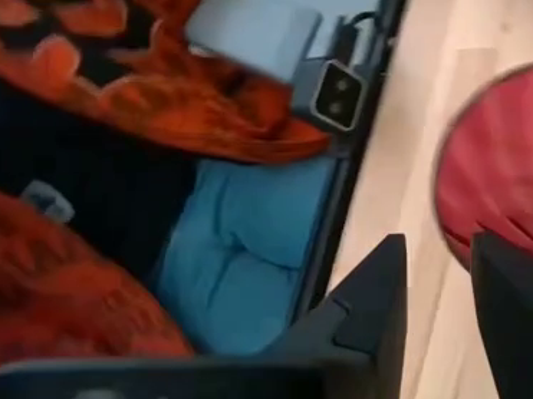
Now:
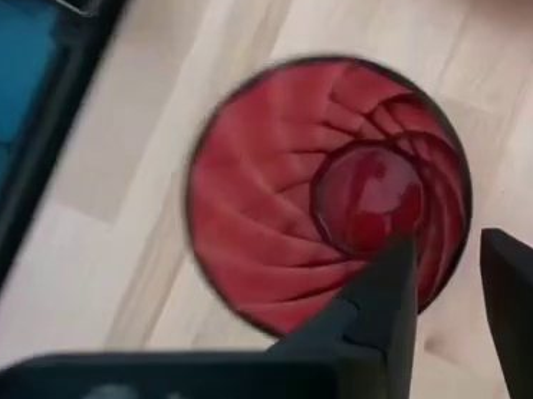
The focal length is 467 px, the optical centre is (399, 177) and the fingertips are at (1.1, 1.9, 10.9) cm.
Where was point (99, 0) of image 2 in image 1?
[357, 116]
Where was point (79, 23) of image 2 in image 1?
[346, 140]
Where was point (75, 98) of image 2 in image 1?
[347, 195]
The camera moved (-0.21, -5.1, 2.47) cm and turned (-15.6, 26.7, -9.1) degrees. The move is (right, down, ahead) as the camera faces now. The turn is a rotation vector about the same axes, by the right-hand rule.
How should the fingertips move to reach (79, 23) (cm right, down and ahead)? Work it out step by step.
In image 1: (346, 140)
Lens distortion: small
Corrected for the turn = (346, 140) rotated by (15.6, -26.7, 9.1) degrees = (100, -48)
Parallax in y = -48 − 23 = -71 px
Pixels from centre = -48 − 177 = -225 px
Depth = (focal length × move down − pixels from centre × move ahead) / parallax = (467 × (-5.1) − (-225) × 2.47) / (-71) = (-2381.7 − (-555.75)) / (-71) = -1825.95 / (-71) = 25.7 cm
Right of the camera ≈ -17.9 cm
Down from the camera ≈ -8.6 cm
From the fingertips = (right, down, depth) − fingertips = (-17.9, -8.6, 25.7) − (1.1, 1.9, 10.9) = (-19.0, -10.5, 14.8) cm
Between the fingers? no
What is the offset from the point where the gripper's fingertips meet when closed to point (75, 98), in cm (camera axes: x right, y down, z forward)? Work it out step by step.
In image 1: (347, 195)
Lens distortion: small
Corrected for the turn = (347, 195) rotated by (15.6, -26.7, 9.1) degrees = (97, 24)
Parallax in y = 24 − 98 = -74 px
Pixels from centre = 24 − 177 = -153 px
Depth = (focal length × move down − pixels from centre × move ahead) / parallax = (467 × (-5.1) − (-153) × 2.47) / (-74) = (-2381.7 − (-377.91)) / (-74) = -2003.79 / (-74) = 27.1 cm
Right of the camera ≈ -19.1 cm
Down from the camera ≈ -4.7 cm
From the fingertips = (right, down, depth) − fingertips = (-19.1, -4.7, 27.1) − (1.1, 1.9, 10.9) = (-20.2, -6.6, 16.2) cm
Between the fingers? no
